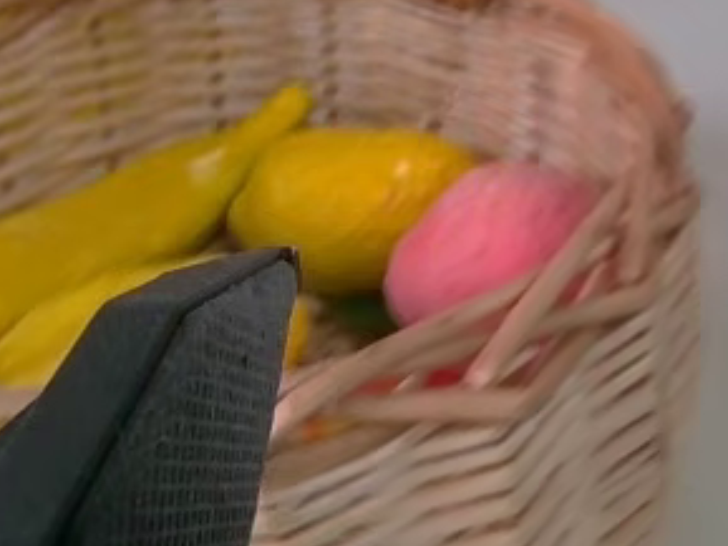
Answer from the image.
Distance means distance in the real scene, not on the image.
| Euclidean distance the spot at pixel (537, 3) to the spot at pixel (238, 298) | 7.7 in |
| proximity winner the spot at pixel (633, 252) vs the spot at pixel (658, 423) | the spot at pixel (633, 252) |
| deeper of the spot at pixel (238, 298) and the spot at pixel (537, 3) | the spot at pixel (537, 3) |
